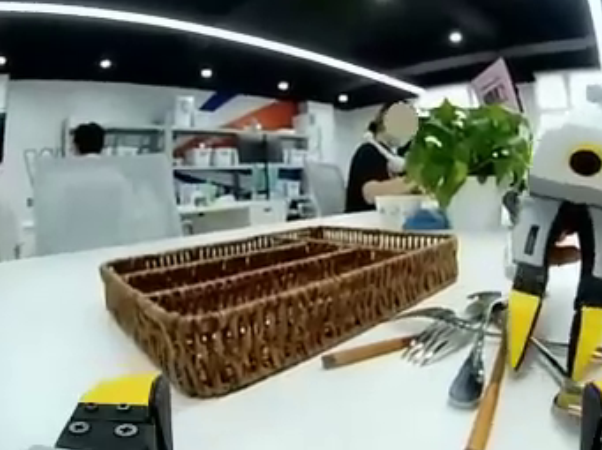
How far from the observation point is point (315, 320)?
0.258 meters

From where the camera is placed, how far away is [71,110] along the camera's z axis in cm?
381.7

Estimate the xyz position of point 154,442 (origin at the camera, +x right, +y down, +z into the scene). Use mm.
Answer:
(-38, 52, 75)

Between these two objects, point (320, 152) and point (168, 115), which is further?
point (320, 152)

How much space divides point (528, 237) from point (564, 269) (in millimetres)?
245

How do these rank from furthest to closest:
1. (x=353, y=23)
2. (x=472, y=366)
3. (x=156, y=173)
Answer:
(x=353, y=23) > (x=156, y=173) > (x=472, y=366)

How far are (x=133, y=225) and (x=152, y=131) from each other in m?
3.762

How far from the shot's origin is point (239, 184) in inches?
176.52

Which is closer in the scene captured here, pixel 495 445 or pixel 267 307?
pixel 495 445

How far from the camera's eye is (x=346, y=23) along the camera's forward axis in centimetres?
354.7

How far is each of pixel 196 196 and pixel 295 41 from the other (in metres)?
2.163

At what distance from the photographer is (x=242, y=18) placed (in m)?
3.355

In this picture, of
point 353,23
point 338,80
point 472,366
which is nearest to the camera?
point 472,366

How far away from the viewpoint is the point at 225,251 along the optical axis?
48.8 centimetres

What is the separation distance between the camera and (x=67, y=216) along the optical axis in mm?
891

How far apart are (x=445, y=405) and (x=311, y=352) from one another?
0.107m

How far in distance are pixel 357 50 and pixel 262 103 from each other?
5.676ft

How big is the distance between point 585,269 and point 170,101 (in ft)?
16.662

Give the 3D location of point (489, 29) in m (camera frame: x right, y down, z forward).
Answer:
(2.011, -2.197, 3.333)

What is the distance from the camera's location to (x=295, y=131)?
221.79 inches

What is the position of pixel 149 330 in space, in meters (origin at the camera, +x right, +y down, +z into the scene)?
(-0.108, 0.073, 0.238)

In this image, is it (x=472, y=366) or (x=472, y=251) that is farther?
(x=472, y=251)

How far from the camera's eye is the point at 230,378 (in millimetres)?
213
